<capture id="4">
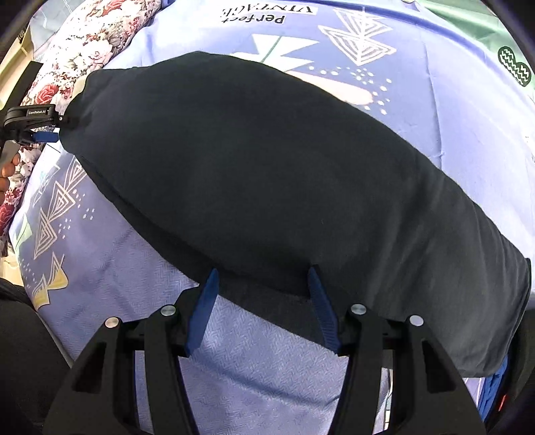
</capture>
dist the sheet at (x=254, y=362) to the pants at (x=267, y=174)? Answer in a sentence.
Between the sheet at (x=254, y=362) and the pants at (x=267, y=174), the distance is 4.7 in.
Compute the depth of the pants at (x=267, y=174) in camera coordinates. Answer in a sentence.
From the lens, the pants at (x=267, y=174) is about 5.1 in away.
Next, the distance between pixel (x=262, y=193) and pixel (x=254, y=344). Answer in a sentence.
Taking depth into account, pixel (x=262, y=193) and pixel (x=254, y=344) are 3.7 in apart.
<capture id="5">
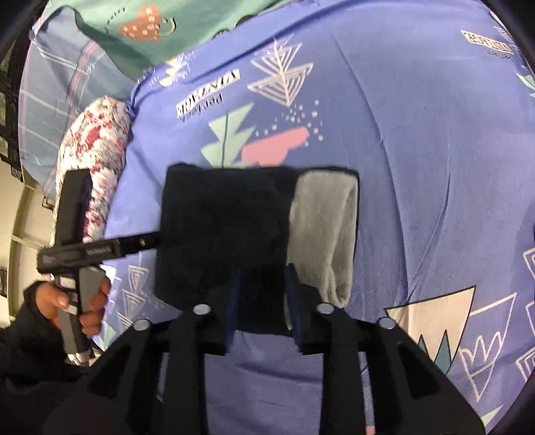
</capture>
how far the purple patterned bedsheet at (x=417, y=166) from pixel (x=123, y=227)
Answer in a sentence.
The estimated distance from pixel (x=123, y=227) to the purple patterned bedsheet at (x=417, y=166) is 21.9 in.
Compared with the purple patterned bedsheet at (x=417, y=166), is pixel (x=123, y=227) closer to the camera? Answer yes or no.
No
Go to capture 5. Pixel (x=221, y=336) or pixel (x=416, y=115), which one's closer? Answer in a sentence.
The nearer to the camera, of pixel (x=416, y=115) and pixel (x=221, y=336), is pixel (x=221, y=336).
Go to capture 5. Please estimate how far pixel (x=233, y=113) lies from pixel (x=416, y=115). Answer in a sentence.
The real-world distance between pixel (x=233, y=113) and pixel (x=416, y=115) is approximately 10.1 in.
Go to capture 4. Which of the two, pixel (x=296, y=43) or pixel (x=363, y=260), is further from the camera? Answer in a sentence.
Seen from the camera, of pixel (x=296, y=43) and pixel (x=363, y=260) the further one is pixel (x=296, y=43).
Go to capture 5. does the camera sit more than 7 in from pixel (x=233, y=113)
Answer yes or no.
Yes
